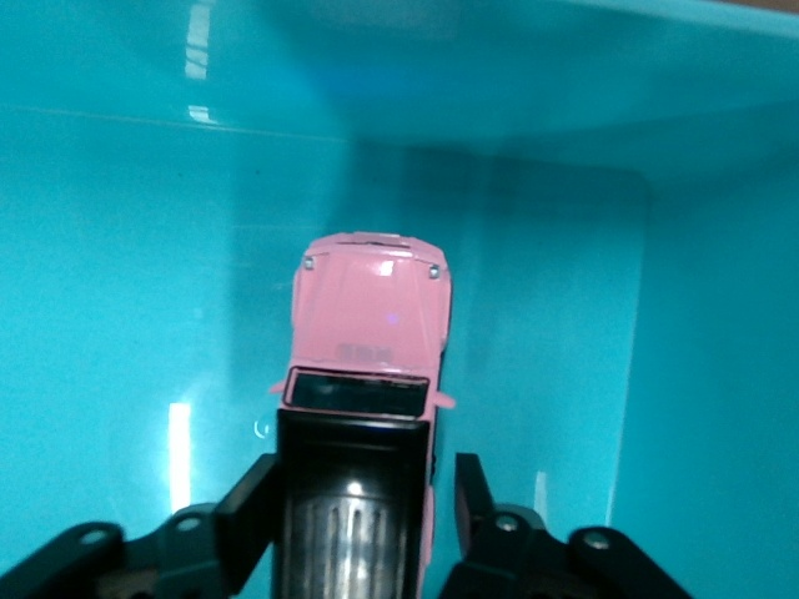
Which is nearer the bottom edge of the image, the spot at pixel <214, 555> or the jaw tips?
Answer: the spot at pixel <214, 555>
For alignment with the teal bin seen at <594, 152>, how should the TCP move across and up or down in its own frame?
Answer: right by 3.3 in, then up by 4.4 in
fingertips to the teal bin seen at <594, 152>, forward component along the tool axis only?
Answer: approximately 1.1 in
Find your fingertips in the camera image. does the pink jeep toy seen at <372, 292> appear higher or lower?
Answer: higher
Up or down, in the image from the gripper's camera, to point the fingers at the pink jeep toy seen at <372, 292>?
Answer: up
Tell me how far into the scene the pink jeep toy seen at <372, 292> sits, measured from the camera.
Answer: approximately 5.2 in
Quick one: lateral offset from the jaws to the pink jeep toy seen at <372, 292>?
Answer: right by 0.1 in
